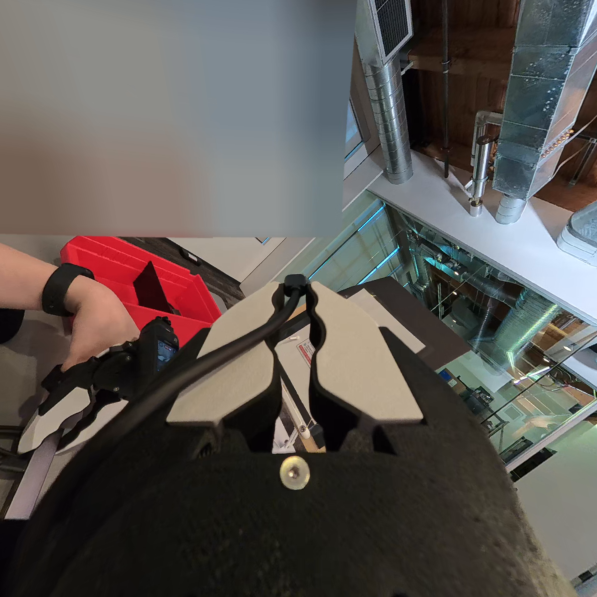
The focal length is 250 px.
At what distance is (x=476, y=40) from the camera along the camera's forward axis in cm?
208.9

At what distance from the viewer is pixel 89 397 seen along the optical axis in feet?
0.92

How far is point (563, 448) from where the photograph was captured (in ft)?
10.54

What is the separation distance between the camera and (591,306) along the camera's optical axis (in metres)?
2.04

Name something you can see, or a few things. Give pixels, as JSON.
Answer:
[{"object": "black cable", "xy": [258, 332]}]

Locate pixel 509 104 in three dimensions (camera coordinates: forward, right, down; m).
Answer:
(1.665, 1.405, -1.287)

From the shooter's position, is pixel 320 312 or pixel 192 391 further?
pixel 320 312

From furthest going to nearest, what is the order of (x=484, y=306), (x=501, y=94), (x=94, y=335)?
1. (x=484, y=306)
2. (x=501, y=94)
3. (x=94, y=335)

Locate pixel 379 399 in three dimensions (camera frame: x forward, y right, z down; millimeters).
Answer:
(69, 22, 28)

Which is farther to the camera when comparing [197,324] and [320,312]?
[197,324]

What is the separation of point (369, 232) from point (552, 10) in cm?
378.2

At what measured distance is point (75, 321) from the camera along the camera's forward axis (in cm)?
29.7

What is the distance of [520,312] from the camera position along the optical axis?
3700 millimetres

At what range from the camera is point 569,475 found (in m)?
3.00

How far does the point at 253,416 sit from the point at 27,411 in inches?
15.99

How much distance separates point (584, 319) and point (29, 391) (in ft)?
10.70

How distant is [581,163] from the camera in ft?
7.37

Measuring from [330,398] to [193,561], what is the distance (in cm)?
4.2
